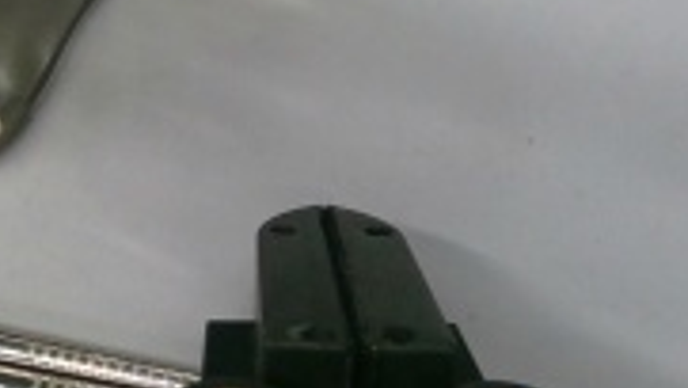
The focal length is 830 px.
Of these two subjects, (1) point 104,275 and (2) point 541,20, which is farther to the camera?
(2) point 541,20

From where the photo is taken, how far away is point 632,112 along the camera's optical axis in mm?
130

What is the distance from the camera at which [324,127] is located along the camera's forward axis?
124 millimetres

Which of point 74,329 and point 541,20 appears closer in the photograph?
point 74,329

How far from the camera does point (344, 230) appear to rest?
0.092 m

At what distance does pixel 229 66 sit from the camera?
12.7cm

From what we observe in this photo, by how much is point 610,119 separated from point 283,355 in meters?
0.076

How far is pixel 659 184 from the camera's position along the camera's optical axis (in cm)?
12.5

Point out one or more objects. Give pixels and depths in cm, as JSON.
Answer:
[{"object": "white table", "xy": [670, 39], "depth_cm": 13.5}]

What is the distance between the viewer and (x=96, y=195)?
0.116 m

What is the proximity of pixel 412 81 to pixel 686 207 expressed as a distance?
0.140ft

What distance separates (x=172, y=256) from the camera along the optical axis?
11.3 centimetres

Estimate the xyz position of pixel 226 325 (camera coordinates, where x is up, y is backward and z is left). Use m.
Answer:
(-0.014, -0.088, 0.013)

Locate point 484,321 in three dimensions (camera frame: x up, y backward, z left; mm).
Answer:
(-17, -115, -19)

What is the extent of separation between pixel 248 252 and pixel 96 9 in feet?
0.157

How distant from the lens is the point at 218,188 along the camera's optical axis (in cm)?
11.8
